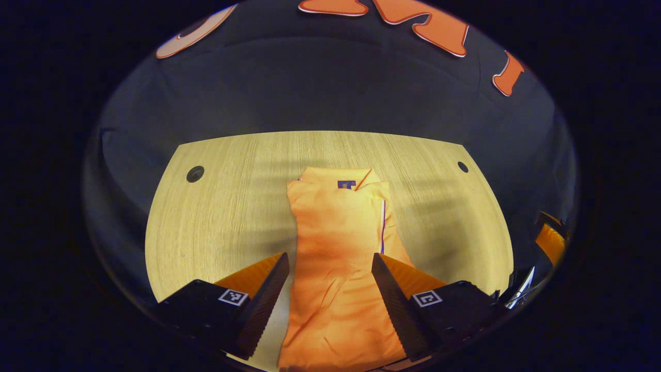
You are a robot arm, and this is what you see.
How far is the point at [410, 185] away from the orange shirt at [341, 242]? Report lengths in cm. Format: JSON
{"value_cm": 24.4}
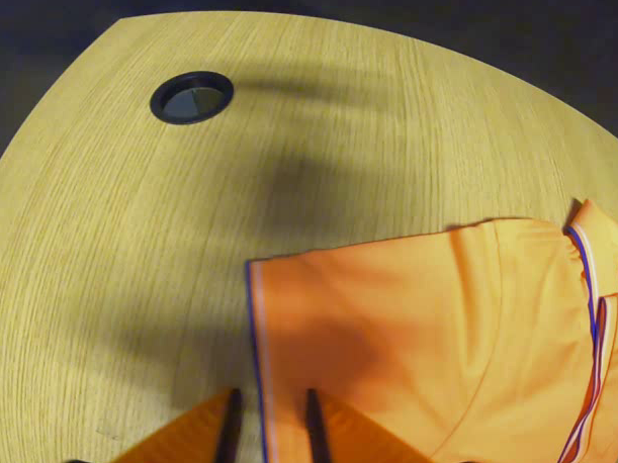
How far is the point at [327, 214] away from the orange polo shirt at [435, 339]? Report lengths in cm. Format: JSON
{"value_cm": 9.9}
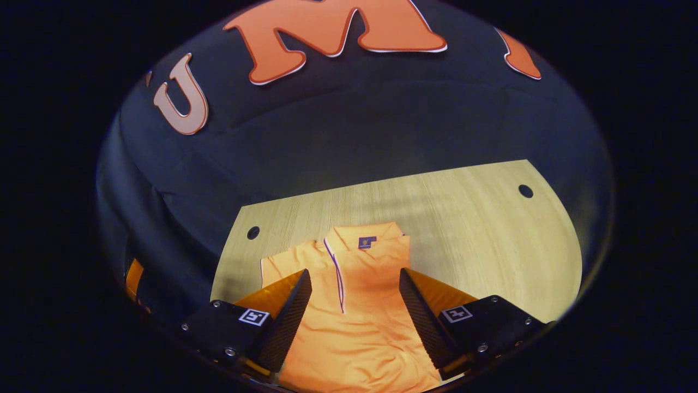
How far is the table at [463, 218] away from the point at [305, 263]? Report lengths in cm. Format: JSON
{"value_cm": 37.8}
